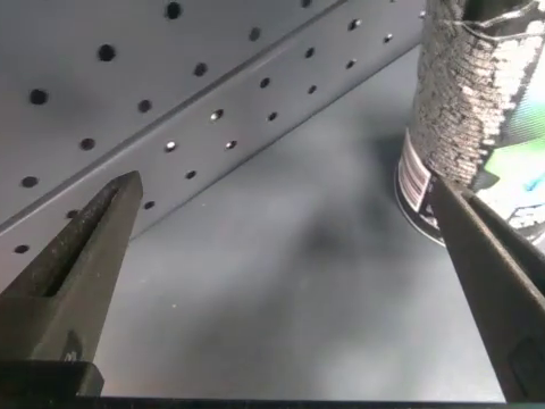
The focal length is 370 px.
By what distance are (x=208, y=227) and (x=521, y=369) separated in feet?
0.443

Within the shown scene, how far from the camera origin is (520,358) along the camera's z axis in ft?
0.282

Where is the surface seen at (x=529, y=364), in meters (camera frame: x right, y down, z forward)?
(0.057, 0.035, 0.083)

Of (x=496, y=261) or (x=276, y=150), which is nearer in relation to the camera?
(x=496, y=261)

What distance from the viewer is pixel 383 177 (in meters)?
0.189

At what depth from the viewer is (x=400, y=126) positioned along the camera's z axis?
0.199 meters

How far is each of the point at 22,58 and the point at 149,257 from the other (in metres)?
0.104

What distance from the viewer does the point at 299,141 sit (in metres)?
0.200

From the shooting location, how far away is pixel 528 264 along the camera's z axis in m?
0.094

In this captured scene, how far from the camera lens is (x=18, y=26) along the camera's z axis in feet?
0.303

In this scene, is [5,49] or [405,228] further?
[405,228]

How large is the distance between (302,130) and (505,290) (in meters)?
0.132

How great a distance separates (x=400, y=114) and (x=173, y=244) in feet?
0.450

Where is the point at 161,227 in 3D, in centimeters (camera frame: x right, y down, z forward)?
(-5.6, 1.2, 18.5)

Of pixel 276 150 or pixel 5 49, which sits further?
pixel 276 150

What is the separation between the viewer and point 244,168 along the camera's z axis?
195 millimetres

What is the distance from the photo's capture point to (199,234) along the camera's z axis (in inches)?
7.19

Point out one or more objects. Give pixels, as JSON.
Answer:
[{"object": "back can", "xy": [484, 102]}]
